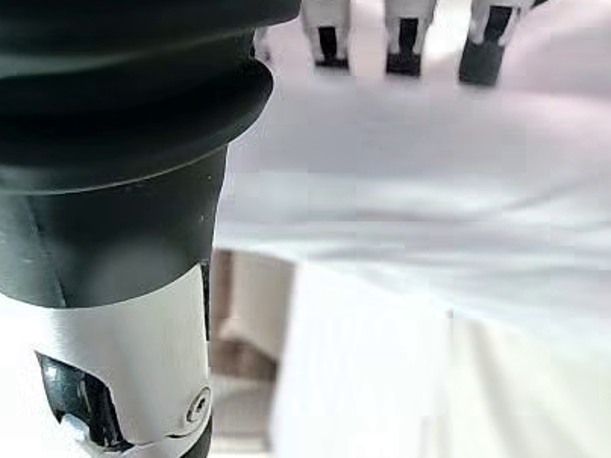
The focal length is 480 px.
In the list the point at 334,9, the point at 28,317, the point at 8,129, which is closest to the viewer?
the point at 8,129

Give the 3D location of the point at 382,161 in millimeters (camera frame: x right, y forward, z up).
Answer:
(25, 153, 22)

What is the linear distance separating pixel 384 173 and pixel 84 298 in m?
0.107

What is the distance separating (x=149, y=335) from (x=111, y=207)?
24 mm

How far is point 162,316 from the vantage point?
7.3 cm

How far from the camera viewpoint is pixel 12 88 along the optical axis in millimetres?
49

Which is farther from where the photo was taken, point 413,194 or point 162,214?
point 413,194

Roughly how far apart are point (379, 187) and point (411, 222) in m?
0.018

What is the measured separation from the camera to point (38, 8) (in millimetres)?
44

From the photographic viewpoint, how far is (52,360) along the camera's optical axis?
0.242 feet

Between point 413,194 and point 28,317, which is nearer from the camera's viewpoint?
point 28,317

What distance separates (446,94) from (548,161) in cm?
4.1

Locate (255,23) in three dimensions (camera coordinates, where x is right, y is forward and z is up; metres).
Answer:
(-0.006, 0.062, 0.027)

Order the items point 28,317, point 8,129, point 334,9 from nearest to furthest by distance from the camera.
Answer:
point 8,129 < point 28,317 < point 334,9

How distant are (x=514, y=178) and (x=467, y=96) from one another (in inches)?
1.25

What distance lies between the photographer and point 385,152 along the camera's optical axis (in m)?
0.153

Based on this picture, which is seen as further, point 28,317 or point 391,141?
point 391,141

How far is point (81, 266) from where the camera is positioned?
0.206 feet

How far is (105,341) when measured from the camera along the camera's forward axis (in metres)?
0.071

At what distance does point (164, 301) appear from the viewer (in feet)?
0.235

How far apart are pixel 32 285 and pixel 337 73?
115 mm

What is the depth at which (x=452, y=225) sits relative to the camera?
16.1 centimetres

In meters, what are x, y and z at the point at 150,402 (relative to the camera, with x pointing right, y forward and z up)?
(-0.025, 0.080, -0.028)
